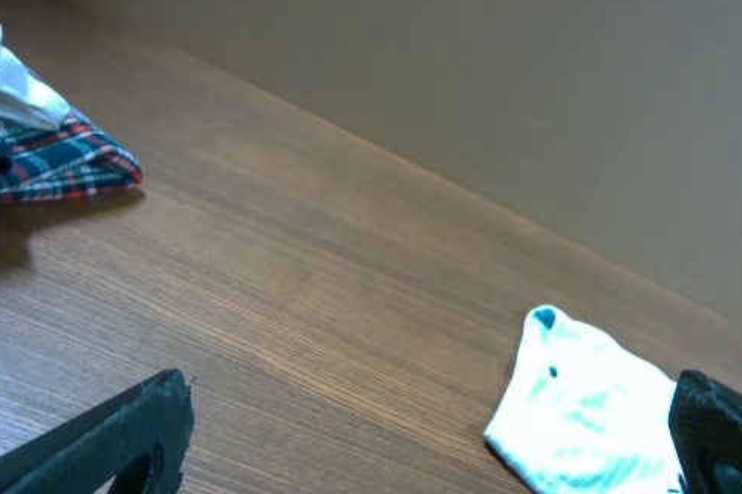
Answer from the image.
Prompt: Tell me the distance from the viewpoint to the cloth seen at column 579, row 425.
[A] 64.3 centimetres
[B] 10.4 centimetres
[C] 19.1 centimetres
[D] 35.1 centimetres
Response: D

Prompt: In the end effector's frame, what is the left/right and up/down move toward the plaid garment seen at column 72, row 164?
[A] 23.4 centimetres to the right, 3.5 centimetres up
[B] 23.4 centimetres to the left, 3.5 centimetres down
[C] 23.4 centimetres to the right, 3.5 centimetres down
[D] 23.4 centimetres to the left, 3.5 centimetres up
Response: B

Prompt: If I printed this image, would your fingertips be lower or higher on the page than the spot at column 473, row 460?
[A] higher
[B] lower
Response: A

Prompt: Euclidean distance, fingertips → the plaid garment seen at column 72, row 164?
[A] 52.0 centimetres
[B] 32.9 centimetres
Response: B

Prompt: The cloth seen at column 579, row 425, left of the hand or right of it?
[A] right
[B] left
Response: A

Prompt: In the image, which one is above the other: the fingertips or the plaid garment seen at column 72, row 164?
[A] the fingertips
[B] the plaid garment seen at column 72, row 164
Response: B

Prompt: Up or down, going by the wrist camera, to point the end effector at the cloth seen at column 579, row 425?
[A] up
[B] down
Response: B

